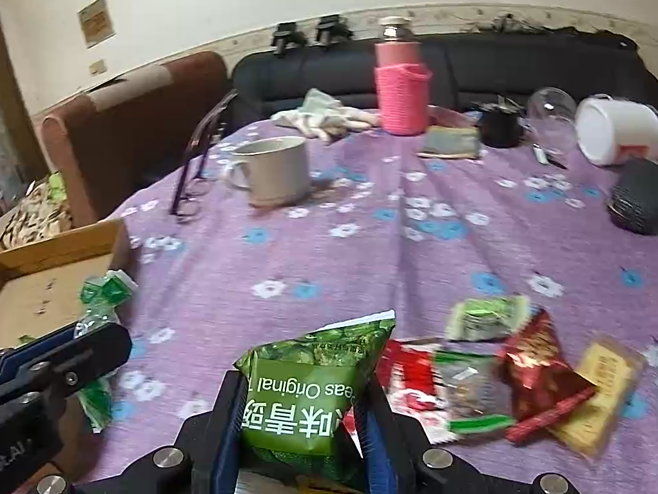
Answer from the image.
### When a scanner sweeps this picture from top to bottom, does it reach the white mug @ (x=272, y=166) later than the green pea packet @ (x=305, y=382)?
no

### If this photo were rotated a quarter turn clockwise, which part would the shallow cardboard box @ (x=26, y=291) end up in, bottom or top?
top

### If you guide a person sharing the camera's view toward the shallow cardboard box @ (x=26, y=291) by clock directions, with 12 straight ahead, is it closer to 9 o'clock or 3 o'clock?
9 o'clock

